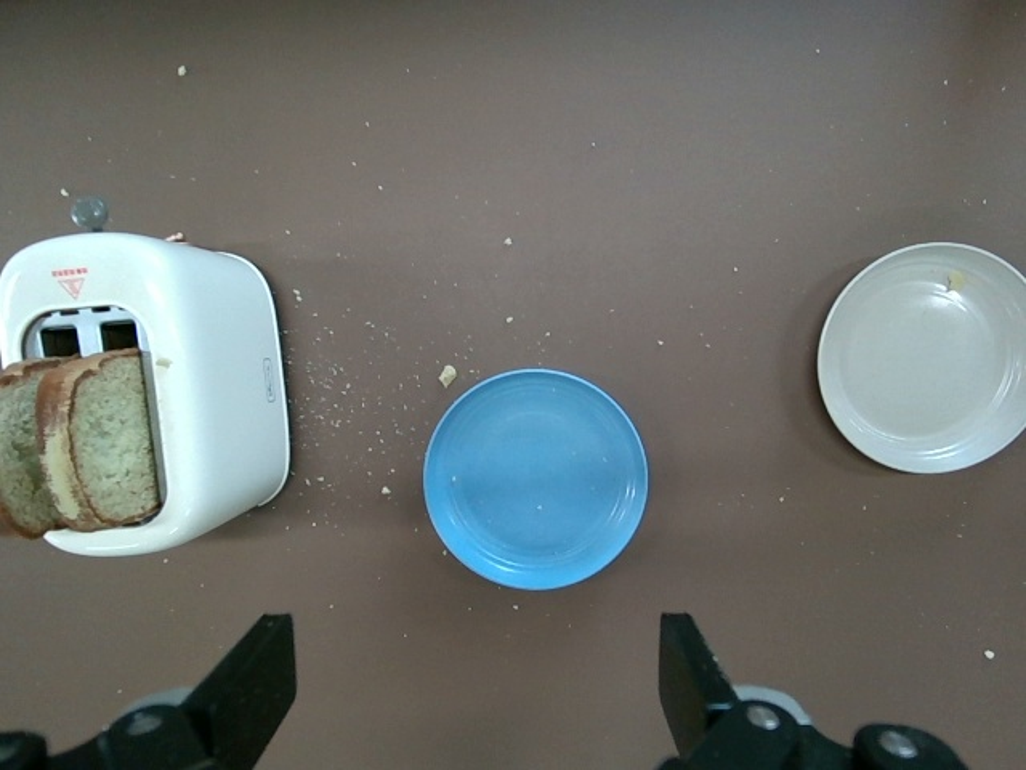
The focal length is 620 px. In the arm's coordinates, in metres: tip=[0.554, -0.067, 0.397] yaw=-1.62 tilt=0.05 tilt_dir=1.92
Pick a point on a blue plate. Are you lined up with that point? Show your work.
Blue plate: pixel (536, 469)
Where the gripper would land: (529, 413)
Error right in the picture: about 0.006 m
Error up in the picture: about -0.051 m
Picture right, in the arm's axes = (cos(yaw), sin(yaw)) = (cos(-1.62), sin(-1.62)) = (-0.049, -0.999)
Picture up, in the arm's axes = (-sin(yaw), cos(yaw)) = (0.999, -0.049)
Move = error right * picture right + error up * picture up = 0.006 * (-0.049, -0.999) + (-0.051) * (0.999, -0.049) = (-0.051, -0.003) m
Target = tip + move = (0.554, -0.067) + (-0.051, -0.003) = (0.503, -0.070) m
Length of the move = sqrt((-0.051)^2 + (-0.003)^2) = 0.051 m
Lined up (within 0.02 m)? 0.051 >= 0.02, so no
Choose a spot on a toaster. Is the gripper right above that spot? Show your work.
Toaster: pixel (87, 292)
Where the gripper would land: (529, 413)
Error right in the picture: about -0.286 m
Error up in the picture: about 0.107 m
Picture right, in the arm's axes = (cos(yaw), sin(yaw)) = (cos(-1.62), sin(-1.62)) = (-0.049, -0.999)
Picture up, in the arm's axes = (-sin(yaw), cos(yaw)) = (0.999, -0.049)
Move = error right * picture right + error up * picture up = -0.286 * (-0.049, -0.999) + 0.107 * (0.999, -0.049) = (0.121, 0.280) m
Target = tip + move = (0.554, -0.067) + (0.121, 0.280) = (0.675, 0.213) m
Length of the move = sqrt(0.121^2 + 0.280^2) = 0.305 m
Lined up (within 0.02 m)? 0.305 >= 0.02, so no
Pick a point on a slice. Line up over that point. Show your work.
Slice: pixel (90, 401)
Where the gripper would land: (529, 413)
Error right in the picture: about -0.255 m
Error up in the picture: about 0.039 m
Picture right, in the arm's axes = (cos(yaw), sin(yaw)) = (cos(-1.62), sin(-1.62)) = (-0.049, -0.999)
Picture up, in the arm's axes = (-sin(yaw), cos(yaw)) = (0.999, -0.049)
Move = error right * picture right + error up * picture up = -0.255 * (-0.049, -0.999) + 0.039 * (0.999, -0.049) = (0.051, 0.253) m
Target = tip + move = (0.554, -0.067) + (0.051, 0.253) = (0.605, 0.186) m
Length of the move = sqrt(0.051^2 + 0.253^2) = 0.258 m
Lined up before the move (within 0.02 m)? 0.258 >= 0.02, so no
